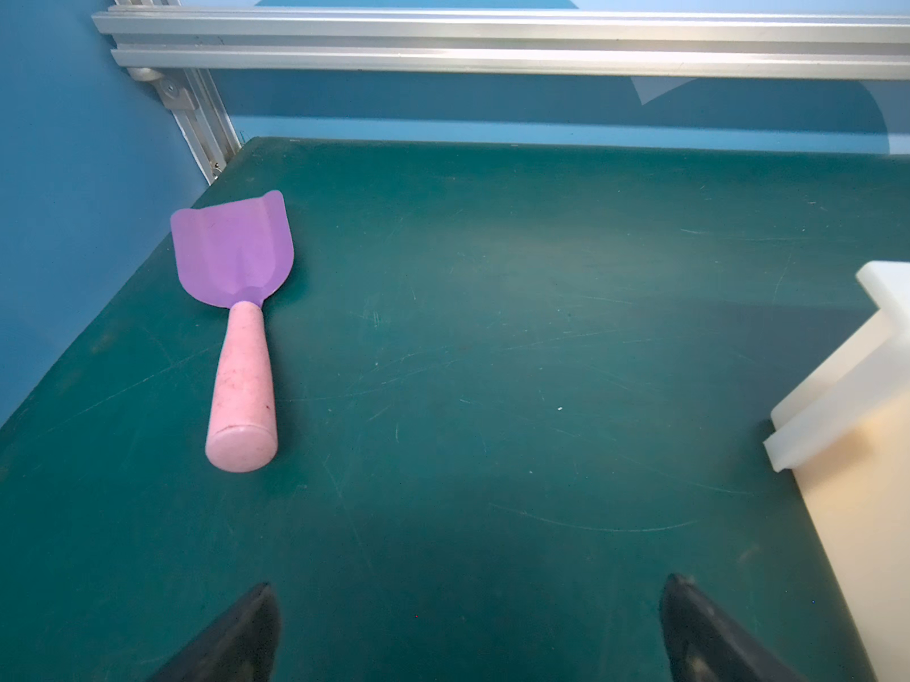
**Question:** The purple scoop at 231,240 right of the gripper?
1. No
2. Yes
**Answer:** 1

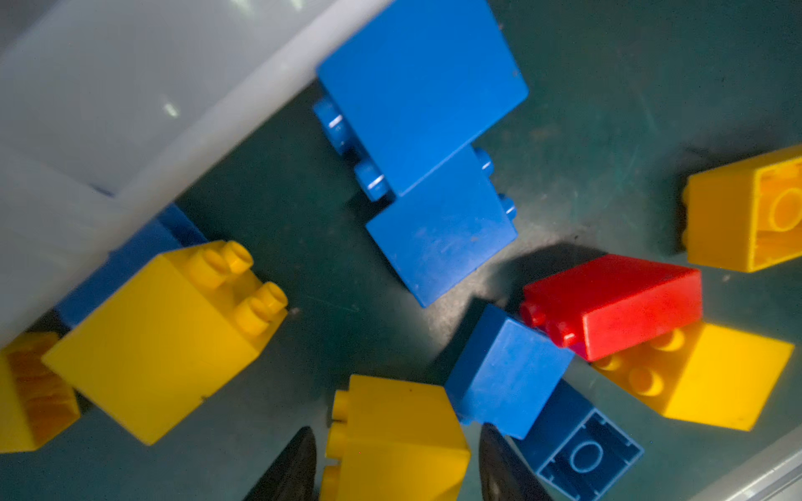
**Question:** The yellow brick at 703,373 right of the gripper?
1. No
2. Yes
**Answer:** 2

